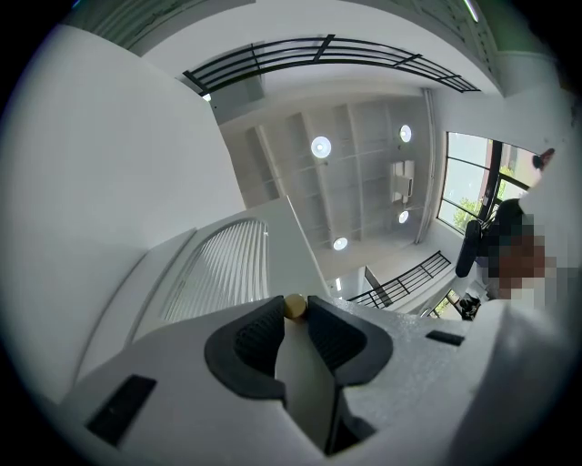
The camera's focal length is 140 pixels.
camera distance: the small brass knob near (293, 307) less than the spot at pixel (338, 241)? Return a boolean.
True
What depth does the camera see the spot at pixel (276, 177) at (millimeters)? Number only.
4412
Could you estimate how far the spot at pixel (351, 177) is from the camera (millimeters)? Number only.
4609
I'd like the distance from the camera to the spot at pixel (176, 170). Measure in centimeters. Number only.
60.4
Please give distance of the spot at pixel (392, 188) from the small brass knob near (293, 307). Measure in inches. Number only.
238.6
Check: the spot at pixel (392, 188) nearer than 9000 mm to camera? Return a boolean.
True
